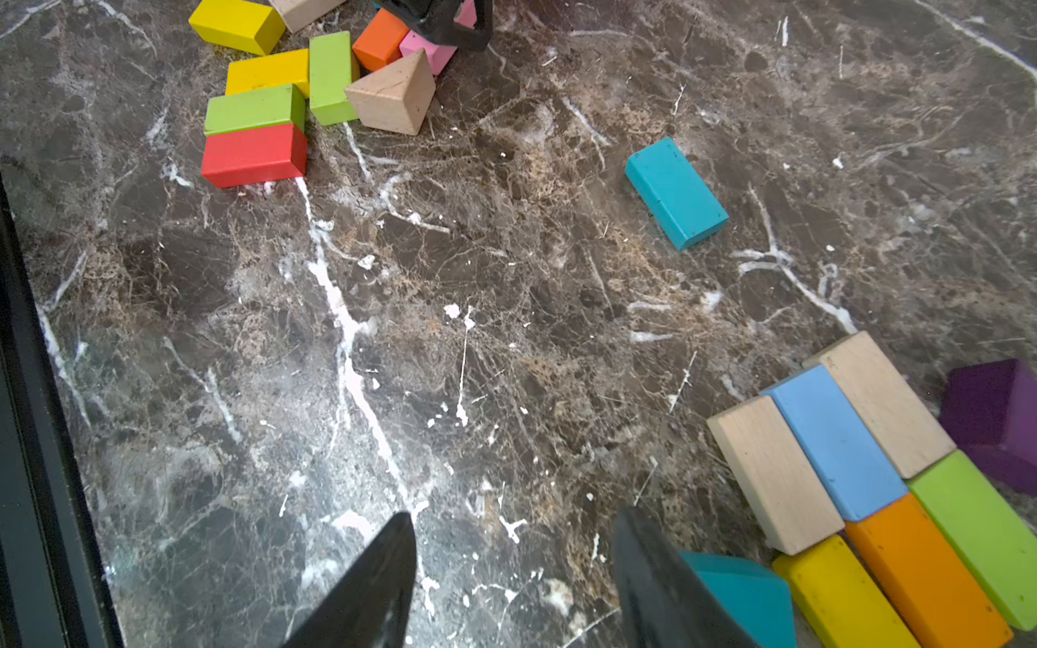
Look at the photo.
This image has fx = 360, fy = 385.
<question>I'm curious how long the teal block located at x=682, y=203 is. (Unit: inches) Just the number.</question>
<answer>2.4</answer>
<question>how far apart the teal block located at x=682, y=203 and the orange brick located at x=934, y=592
(Unit: inches) Just the number.</question>
<answer>7.7</answer>
<question>please estimate depth for the teal block located at x=682, y=203
(Unit: inches) Just the number.</question>
<answer>8.2</answer>
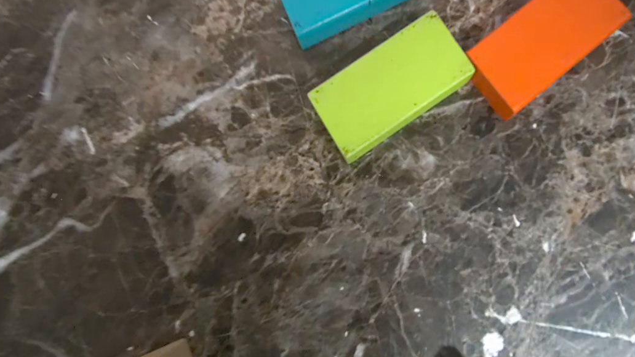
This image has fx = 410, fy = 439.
<question>I'm curious how long the lime-green brick located at x=413, y=71 is. (Unit: inches) Just the number.</question>
<answer>2.4</answer>
<question>how far apart the dark orange block located at x=573, y=15 and the lime-green brick located at x=413, y=71
(Unit: inches) Just the number.</question>
<answer>2.6</answer>
<question>please estimate depth for the dark orange block located at x=573, y=15
(Unit: inches) Just the number.</question>
<answer>6.4</answer>
